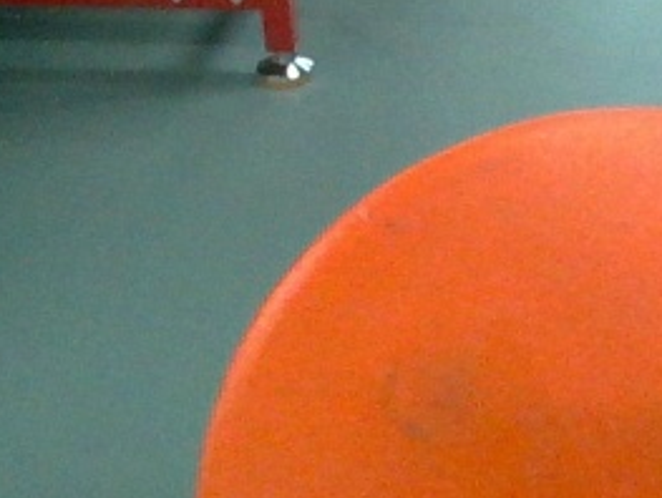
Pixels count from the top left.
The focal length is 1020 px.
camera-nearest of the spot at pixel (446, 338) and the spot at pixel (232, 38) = the spot at pixel (446, 338)
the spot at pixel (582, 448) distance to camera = 6.3 centimeters
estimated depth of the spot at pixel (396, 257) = 7.3 centimeters
